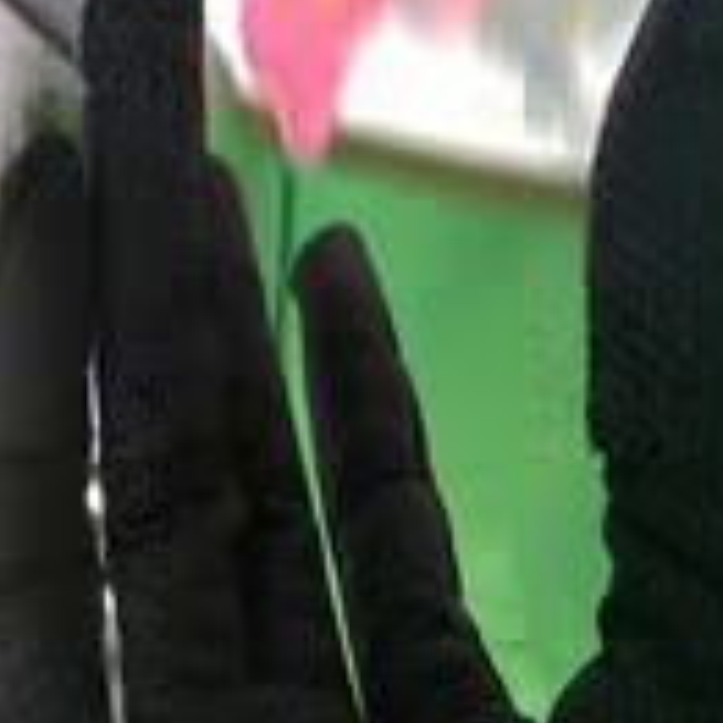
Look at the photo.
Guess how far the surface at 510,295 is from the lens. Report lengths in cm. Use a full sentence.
The distance from the camera to the surface at 510,295 comes out to 111.5 cm.
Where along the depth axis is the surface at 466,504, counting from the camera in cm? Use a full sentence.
The distance from the camera to the surface at 466,504 is 111.6 cm.
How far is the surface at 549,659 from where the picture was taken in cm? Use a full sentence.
Along the camera's viewing axis, the surface at 549,659 is 109.3 cm out.
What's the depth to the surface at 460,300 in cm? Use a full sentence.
Measured from the camera, the surface at 460,300 is 112.5 cm away.
